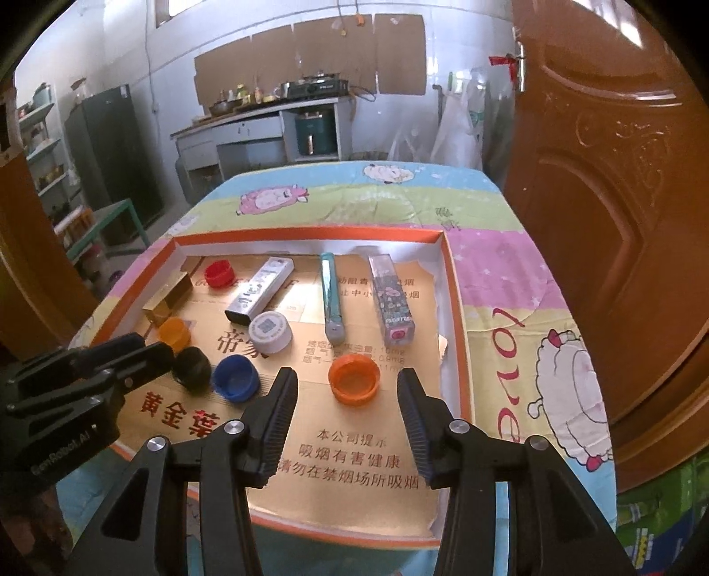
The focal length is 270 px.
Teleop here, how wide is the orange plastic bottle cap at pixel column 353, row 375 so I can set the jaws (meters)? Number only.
0.030
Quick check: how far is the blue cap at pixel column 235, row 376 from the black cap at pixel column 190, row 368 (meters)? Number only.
0.035
